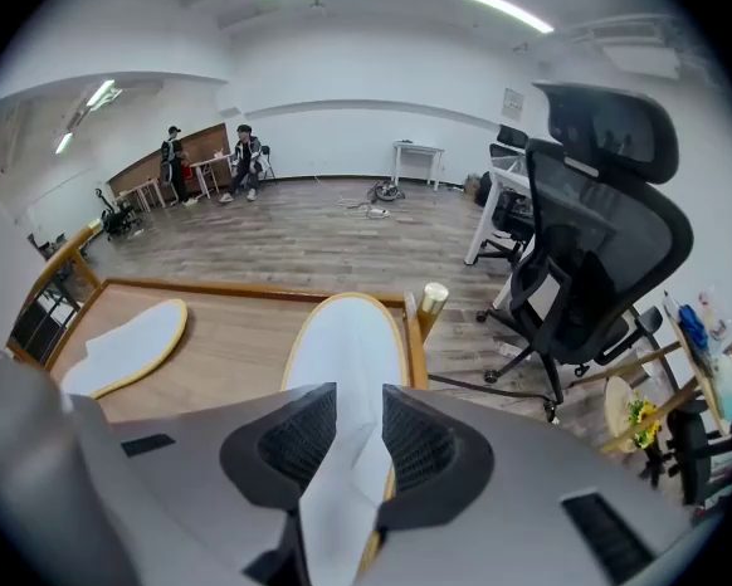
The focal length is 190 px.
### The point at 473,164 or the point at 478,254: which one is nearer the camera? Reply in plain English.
The point at 478,254, I think.

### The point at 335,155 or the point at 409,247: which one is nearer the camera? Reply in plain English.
The point at 409,247, I think.

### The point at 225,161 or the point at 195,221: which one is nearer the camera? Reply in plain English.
The point at 195,221, I think.

